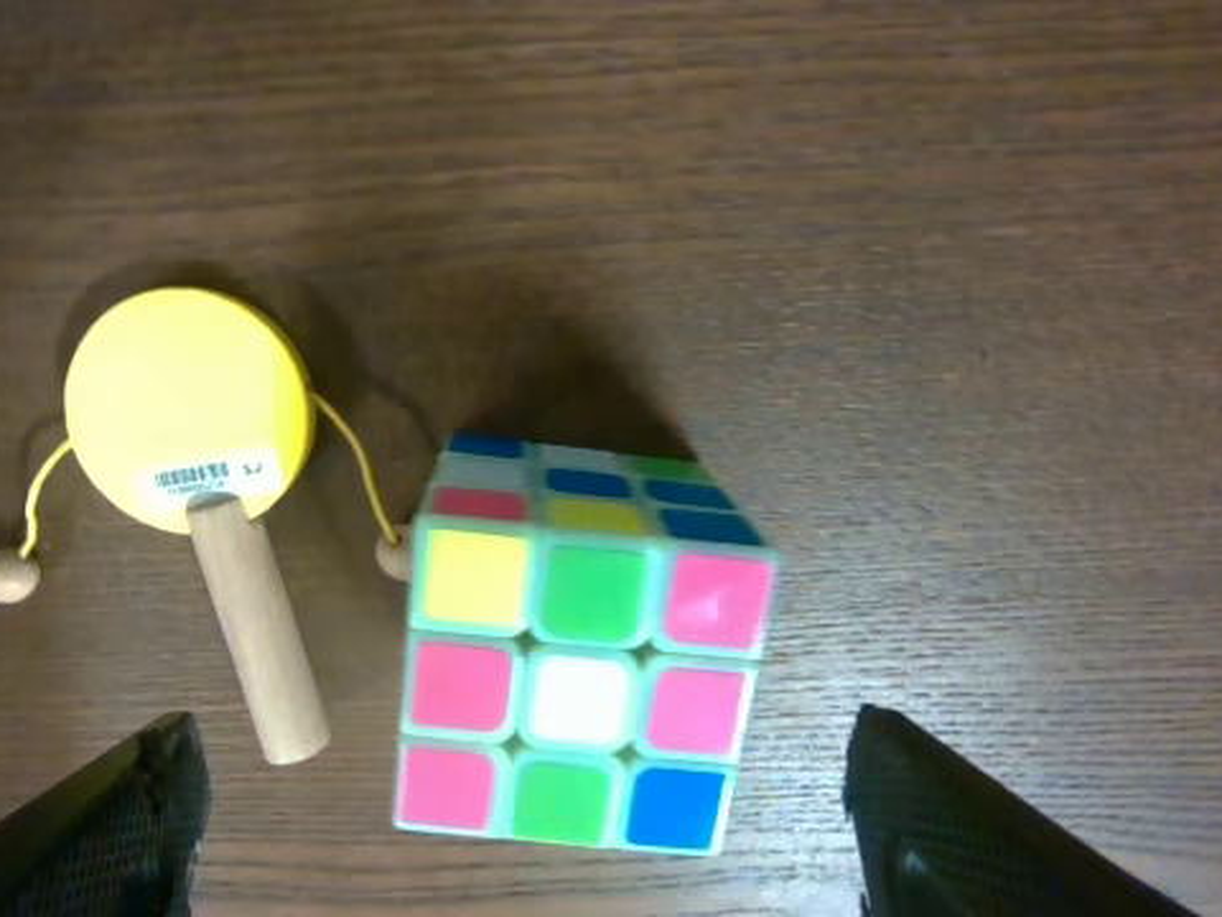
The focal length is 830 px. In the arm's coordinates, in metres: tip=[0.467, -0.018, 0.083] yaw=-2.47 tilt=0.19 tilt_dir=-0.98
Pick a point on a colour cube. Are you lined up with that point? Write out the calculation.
Colour cube: pixel (591, 597)
Where the gripper would land: (503, 625)
Error right in the image: about 0.014 m
Error up in the image: about 0.004 m
Image right, in the arm's axes = (cos(yaw), sin(yaw)) = (cos(-2.47), sin(-2.47)) = (-0.783, -0.622)
Image up, in the arm's axes = (-sin(yaw), cos(yaw)) = (0.622, -0.783)
Move = error right * image right + error up * image up = 0.014 * (-0.783, -0.622) + 0.004 * (0.622, -0.783) = (-0.008, -0.012) m
Target = tip + move = (0.467, -0.018) + (-0.008, -0.012) = (0.459, -0.030) m
Distance to move = sqrt((-0.008)^2 + (-0.012)^2) = 0.014 m
Lined up (within 0.02 m)? 0.014 < 0.02, so yes
